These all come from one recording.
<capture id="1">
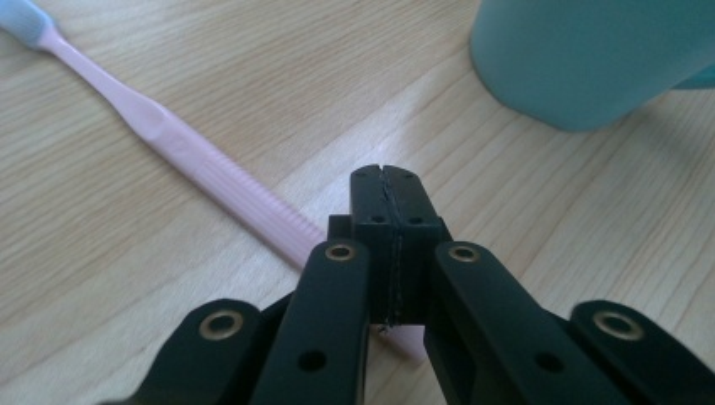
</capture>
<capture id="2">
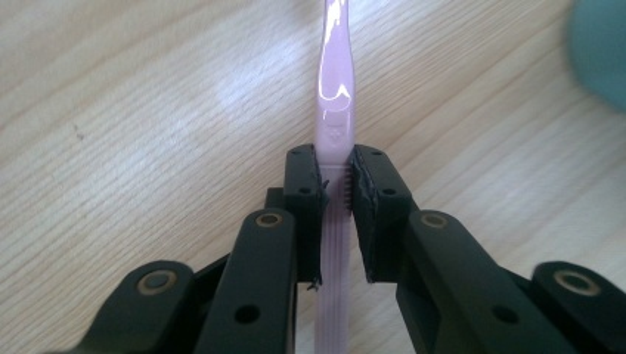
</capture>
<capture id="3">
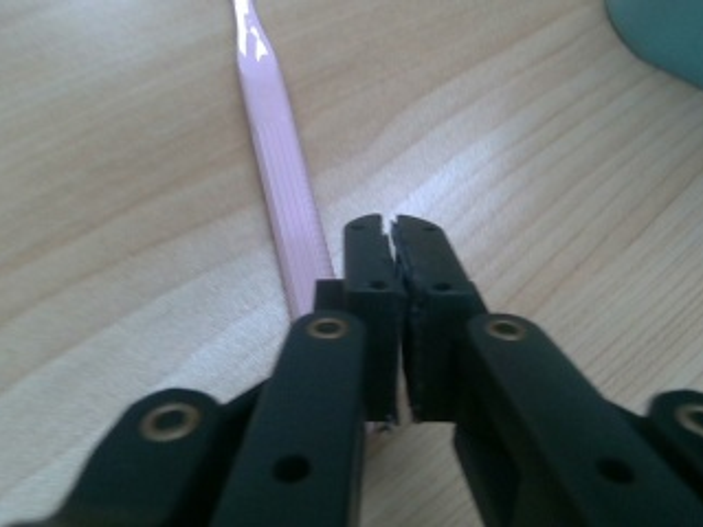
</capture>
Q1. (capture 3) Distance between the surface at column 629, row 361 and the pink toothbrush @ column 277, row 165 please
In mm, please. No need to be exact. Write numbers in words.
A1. one hundred eight millimetres

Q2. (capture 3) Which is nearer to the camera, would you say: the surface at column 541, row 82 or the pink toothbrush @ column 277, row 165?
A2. the pink toothbrush @ column 277, row 165

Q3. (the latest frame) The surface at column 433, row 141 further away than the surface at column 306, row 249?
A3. yes

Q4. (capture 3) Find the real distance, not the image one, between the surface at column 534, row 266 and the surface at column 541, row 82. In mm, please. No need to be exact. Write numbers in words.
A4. sixty-nine millimetres

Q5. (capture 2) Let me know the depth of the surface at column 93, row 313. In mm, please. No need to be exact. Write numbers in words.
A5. one hundred thirty-five millimetres

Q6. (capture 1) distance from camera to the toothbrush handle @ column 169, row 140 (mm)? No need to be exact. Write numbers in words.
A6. one hundred seventeen millimetres

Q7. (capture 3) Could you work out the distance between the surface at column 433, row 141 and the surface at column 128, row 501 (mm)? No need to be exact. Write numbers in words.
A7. one hundred twenty-four millimetres

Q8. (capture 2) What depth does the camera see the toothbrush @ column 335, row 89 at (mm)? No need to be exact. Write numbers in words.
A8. one hundred four millimetres

